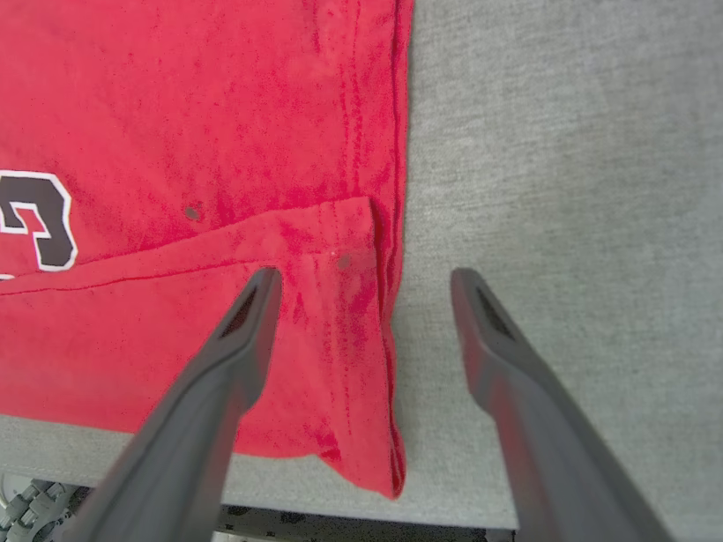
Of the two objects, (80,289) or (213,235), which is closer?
(213,235)

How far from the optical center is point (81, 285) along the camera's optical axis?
0.593 ft

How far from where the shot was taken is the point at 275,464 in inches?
7.14

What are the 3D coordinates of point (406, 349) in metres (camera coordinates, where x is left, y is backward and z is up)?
(-0.015, -0.150, -0.027)

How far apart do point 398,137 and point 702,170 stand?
0.290ft

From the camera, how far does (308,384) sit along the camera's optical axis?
154 mm

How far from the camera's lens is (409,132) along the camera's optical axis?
14.1 centimetres

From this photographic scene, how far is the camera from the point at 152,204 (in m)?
0.17

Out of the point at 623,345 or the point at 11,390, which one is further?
the point at 11,390

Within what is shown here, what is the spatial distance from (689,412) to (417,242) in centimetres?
9.6

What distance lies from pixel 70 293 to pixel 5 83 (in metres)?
0.11

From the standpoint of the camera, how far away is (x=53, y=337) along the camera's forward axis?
0.19m

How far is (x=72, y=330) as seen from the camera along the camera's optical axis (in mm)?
186

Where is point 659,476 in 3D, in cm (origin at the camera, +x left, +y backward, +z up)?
(-9.2, -13.3, -6.3)

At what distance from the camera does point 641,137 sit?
123mm

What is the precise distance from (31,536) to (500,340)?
67.3cm

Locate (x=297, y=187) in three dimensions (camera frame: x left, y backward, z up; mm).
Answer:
(23, -152, 30)

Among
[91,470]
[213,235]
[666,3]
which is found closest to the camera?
[666,3]

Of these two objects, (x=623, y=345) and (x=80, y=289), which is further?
(x=80, y=289)

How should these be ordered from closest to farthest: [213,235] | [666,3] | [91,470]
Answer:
[666,3]
[213,235]
[91,470]

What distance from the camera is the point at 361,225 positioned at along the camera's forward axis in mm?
139

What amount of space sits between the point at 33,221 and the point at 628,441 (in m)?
0.25

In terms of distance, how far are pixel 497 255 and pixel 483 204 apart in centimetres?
1.7
